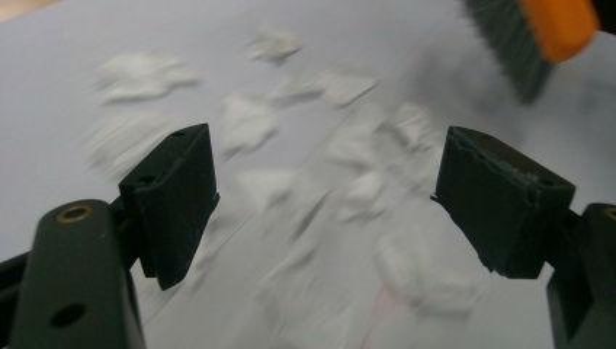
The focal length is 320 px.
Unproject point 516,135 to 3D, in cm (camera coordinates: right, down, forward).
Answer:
(16.6, -3.0, 24.7)

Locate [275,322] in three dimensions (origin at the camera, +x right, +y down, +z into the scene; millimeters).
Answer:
(-16, 75, 159)

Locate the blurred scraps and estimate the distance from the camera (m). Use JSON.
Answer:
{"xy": [363, 197], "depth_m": 0.201}

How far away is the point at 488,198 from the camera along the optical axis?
3.33 inches

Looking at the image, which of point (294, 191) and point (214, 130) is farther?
point (214, 130)

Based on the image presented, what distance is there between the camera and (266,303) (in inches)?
6.46

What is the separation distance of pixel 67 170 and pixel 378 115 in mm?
218

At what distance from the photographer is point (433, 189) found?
211 millimetres

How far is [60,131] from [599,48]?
507 mm

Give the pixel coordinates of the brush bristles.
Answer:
[509,44]

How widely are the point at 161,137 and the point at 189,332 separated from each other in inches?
5.04

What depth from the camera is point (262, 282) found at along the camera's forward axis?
0.556 ft

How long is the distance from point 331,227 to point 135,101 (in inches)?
6.81

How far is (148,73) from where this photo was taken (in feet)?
0.816

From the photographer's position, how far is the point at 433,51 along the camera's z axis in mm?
304

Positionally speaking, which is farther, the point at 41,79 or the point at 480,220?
the point at 41,79

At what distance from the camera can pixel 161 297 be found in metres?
0.162

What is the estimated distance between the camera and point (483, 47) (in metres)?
0.316

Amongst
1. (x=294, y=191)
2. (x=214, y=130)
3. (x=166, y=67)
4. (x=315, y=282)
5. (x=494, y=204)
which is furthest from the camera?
(x=166, y=67)
